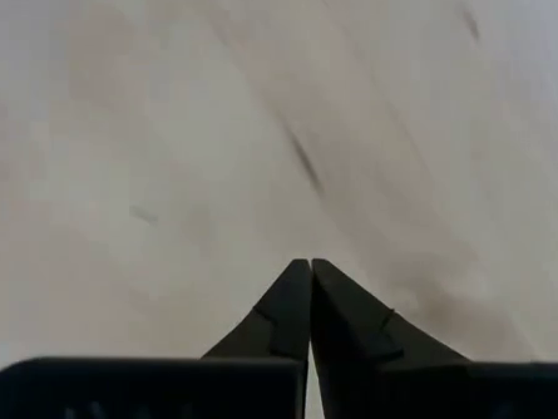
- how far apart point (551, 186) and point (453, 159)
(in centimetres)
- 4.7 cm
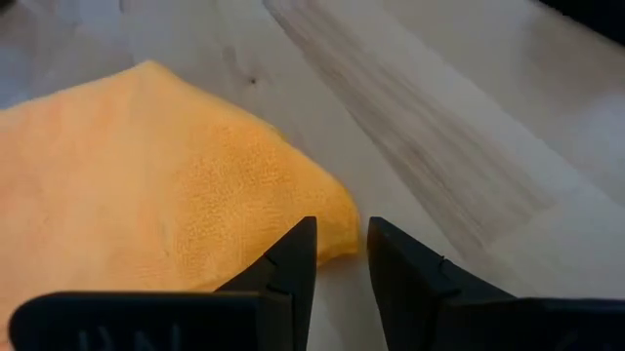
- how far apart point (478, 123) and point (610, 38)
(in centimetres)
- 5.9 cm
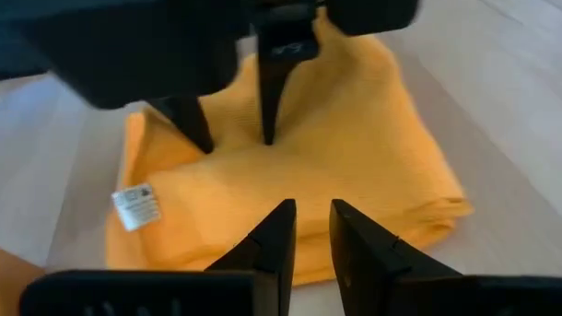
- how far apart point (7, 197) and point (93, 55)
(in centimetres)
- 27.9 cm
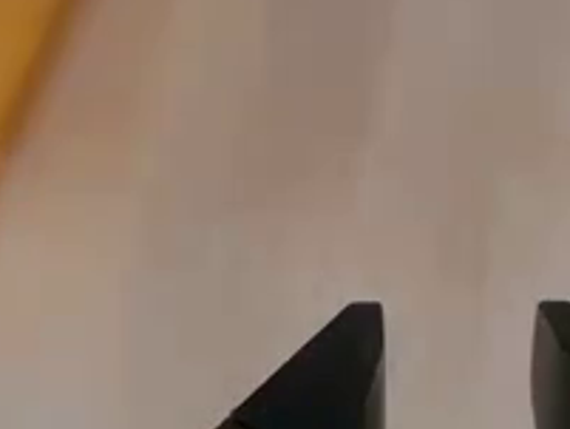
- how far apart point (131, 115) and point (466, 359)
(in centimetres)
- 15.6 cm
